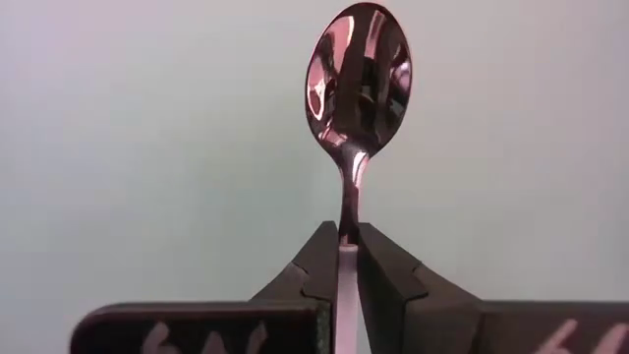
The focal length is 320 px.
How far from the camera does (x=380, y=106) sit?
9.8cm

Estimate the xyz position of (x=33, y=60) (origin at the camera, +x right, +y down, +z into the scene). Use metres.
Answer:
(-0.122, -0.052, 0.136)

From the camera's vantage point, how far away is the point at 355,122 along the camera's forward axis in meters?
0.098

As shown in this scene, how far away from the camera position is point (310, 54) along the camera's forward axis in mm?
148

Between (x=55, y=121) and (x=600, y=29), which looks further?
(x=600, y=29)

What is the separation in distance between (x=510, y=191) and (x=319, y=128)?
11.7 cm

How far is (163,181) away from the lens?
143mm

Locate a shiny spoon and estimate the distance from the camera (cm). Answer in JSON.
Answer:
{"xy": [358, 84], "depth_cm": 9.6}

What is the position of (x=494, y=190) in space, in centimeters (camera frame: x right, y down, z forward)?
(8.9, 0.5, 16.0)

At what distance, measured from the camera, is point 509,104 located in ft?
0.521

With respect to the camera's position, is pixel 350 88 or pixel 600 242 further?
pixel 600 242

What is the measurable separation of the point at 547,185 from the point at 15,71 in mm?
255

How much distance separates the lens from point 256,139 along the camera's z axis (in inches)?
5.79

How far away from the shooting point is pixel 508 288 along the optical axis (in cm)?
16.2

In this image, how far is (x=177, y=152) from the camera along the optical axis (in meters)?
0.144

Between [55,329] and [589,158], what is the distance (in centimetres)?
27.0

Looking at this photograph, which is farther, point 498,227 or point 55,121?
point 498,227
